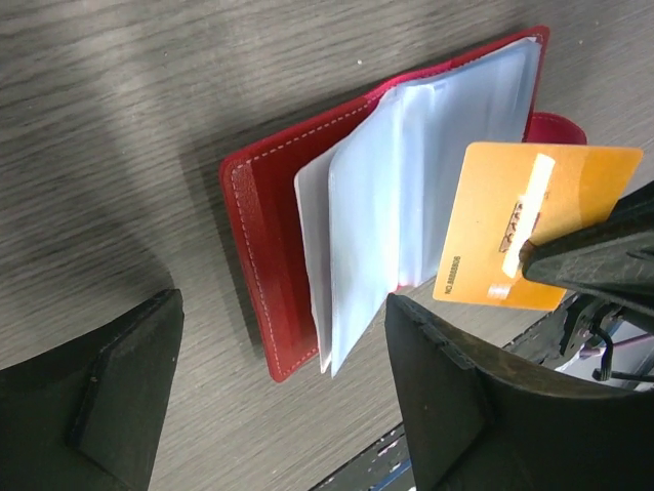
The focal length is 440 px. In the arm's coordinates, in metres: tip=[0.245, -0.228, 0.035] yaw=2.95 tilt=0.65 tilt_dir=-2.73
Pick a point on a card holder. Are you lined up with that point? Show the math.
Card holder: at (258, 170)
Where the gripper would land, going straight down: (261, 281)
Offset right in the picture ~ 0.000 m
Offset up in the picture ~ 0.042 m
Picture right, in the arm's axes = (cos(yaw), sin(yaw)) = (cos(2.95), sin(2.95)) = (-0.982, 0.190)
Picture up, in the arm's axes = (-sin(yaw), cos(yaw)) = (-0.190, -0.982)
Move = offset right * picture right + offset up * picture up = 0.000 * (-0.982, 0.190) + 0.042 * (-0.190, -0.982) = (-0.008, -0.041) m
New position = tip + move = (0.245, -0.228) + (-0.008, -0.041) = (0.237, -0.269) m
Length of the move = sqrt((-0.008)**2 + (-0.041)**2) = 0.042 m
Lined up (within 0.02 m)? 0.042 >= 0.02, so no
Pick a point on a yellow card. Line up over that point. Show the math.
Yellow card: at (538, 191)
Where the gripper would land, going straight down: (261, 281)
Offset right in the picture ~ 0.091 m
Offset up in the picture ~ 0.030 m
Picture right, in the arm's axes = (cos(yaw), sin(yaw)) = (cos(2.95), sin(2.95)) = (-0.982, 0.190)
Picture up, in the arm's axes = (-sin(yaw), cos(yaw)) = (-0.190, -0.982)
Move = offset right * picture right + offset up * picture up = 0.091 * (-0.982, 0.190) + 0.030 * (-0.190, -0.982) = (-0.095, -0.012) m
New position = tip + move = (0.245, -0.228) + (-0.095, -0.012) = (0.150, -0.240) m
Length of the move = sqrt((-0.095)**2 + (-0.012)**2) = 0.096 m
Lined up before moving (within 0.02 m)? 0.096 >= 0.02, so no
